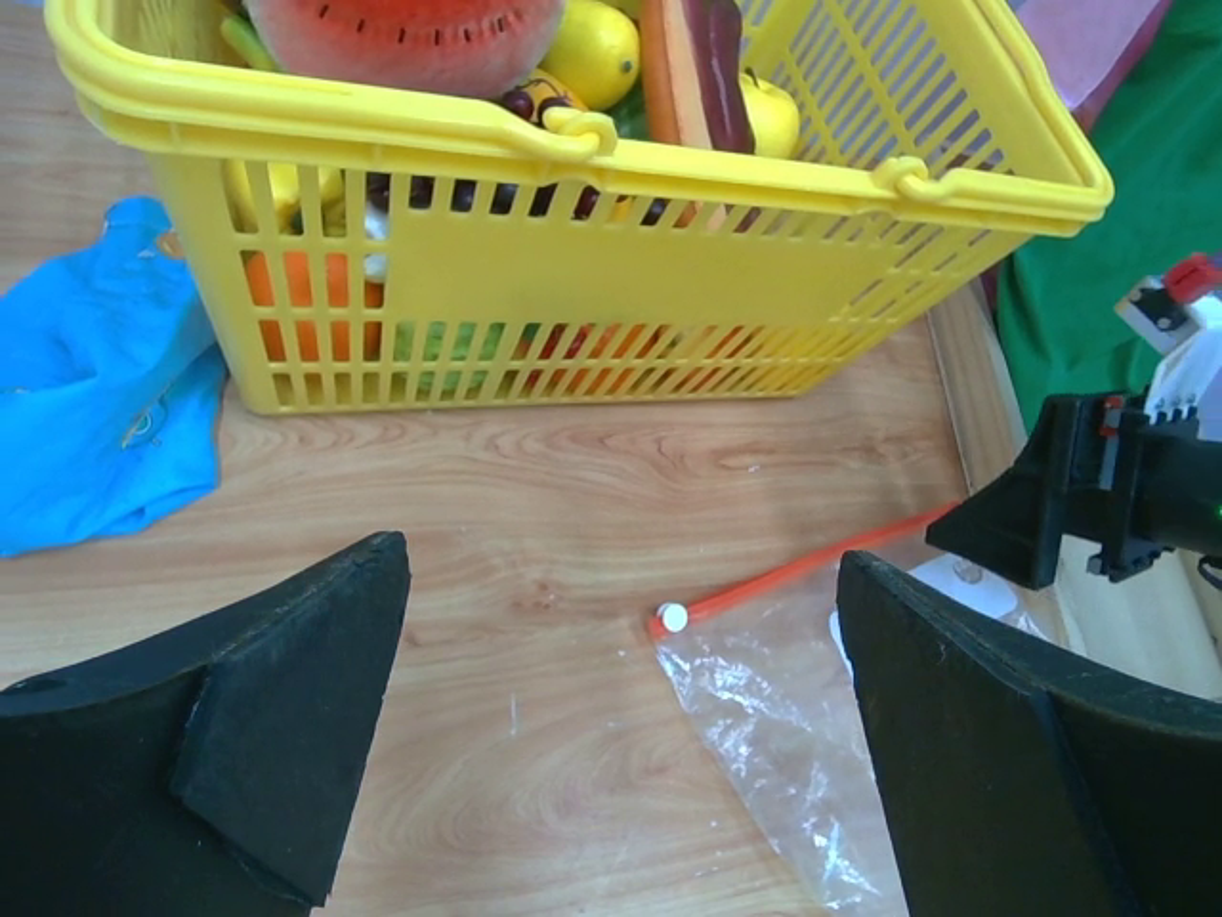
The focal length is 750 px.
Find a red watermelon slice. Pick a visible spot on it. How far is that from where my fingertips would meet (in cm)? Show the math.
Where the fingertips would meet: pixel (619, 558), depth ≈ 14.9 cm
Red watermelon slice: pixel (468, 48), depth ≈ 38.8 cm
Ahead = object depth − fingertip depth = 38.8 − 14.9 = 23.9 cm
Right of the fingertips ≈ -8.0 cm
Down from the fingertips ≈ -23.7 cm
Distance = √(ahead² + right² + down²) = √(23.9² + (-8.0)² + (-23.7)²) = 34.6 cm
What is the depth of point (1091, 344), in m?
0.66
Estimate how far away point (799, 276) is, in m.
0.38
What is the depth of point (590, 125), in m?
0.24
